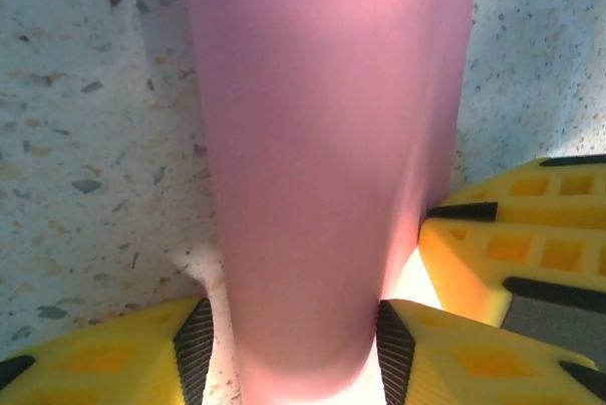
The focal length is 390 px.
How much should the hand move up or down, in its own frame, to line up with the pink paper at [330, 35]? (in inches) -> In the gripper's frame, the vertical correction needed to align with the pink paper at [330, 35] is 2.5 inches up.
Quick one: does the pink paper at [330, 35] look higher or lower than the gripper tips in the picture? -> In the picture, the pink paper at [330, 35] appears higher than the gripper tips.
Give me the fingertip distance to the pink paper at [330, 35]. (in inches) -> The Euclidean distance from the gripper fingertips to the pink paper is 2.5 inches.
